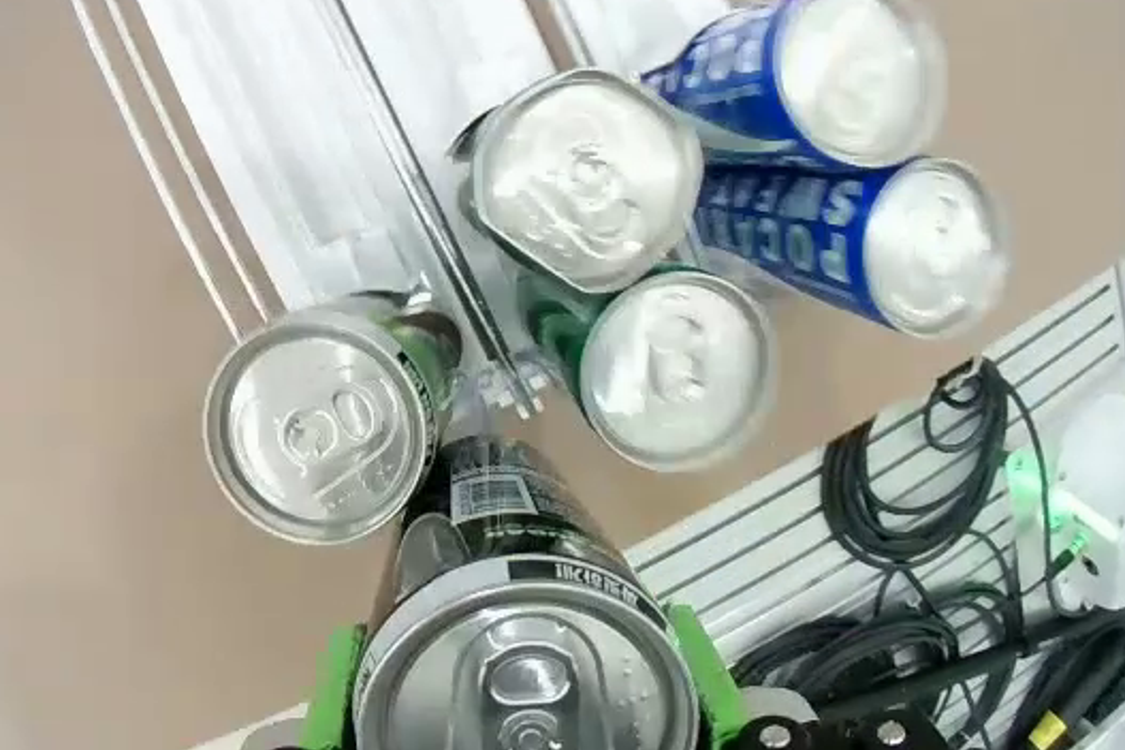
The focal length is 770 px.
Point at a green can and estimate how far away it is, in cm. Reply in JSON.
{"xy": [669, 364], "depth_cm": 18.9}
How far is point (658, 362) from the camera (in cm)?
18.8
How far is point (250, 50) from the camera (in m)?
0.26
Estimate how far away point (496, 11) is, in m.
0.27
